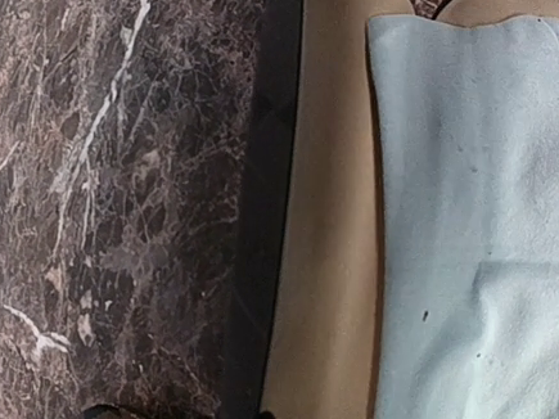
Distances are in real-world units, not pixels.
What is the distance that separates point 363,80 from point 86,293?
17.0 centimetres

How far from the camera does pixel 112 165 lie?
0.675 feet

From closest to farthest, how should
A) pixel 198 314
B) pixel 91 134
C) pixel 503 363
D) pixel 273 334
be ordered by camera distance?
pixel 273 334 → pixel 503 363 → pixel 198 314 → pixel 91 134

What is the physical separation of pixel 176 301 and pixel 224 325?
25 millimetres

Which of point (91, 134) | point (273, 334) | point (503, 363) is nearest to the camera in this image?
point (273, 334)

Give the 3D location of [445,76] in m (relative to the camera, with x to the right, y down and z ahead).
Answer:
(0.049, -0.038, 0.119)

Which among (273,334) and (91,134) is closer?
(273,334)

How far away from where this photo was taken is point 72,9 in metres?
0.239

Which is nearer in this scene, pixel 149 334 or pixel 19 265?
pixel 149 334

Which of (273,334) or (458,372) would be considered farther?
(458,372)

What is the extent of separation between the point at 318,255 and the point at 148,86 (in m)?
0.145

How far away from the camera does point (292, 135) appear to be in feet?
0.271

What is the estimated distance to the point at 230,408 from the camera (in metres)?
0.081

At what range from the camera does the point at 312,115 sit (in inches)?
3.56

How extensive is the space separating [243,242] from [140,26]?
0.568 feet

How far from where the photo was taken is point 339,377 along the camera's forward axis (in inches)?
4.10

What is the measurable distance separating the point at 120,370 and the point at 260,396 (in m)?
0.139

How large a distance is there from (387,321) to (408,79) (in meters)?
0.067

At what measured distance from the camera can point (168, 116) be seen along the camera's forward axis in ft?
0.635

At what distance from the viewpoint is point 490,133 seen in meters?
0.116

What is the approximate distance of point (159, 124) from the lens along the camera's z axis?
7.67 inches

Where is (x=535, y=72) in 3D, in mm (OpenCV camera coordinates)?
(76, -39, 111)

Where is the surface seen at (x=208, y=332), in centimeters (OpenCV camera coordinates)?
(-2.8, 5.0, 17.3)
